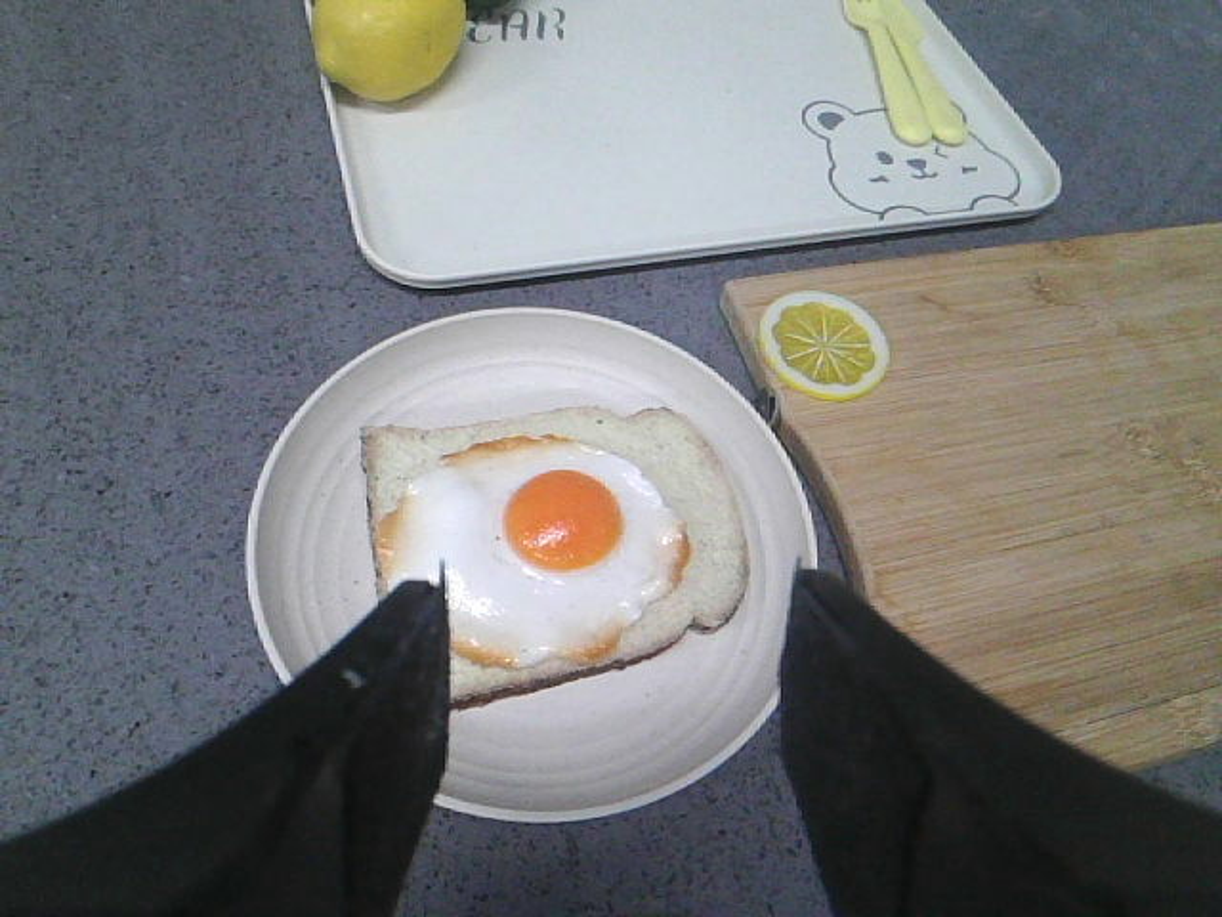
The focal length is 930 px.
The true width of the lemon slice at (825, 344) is 57mm.
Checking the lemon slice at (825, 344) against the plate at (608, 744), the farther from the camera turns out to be the lemon slice.
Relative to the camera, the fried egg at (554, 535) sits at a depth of 327mm.
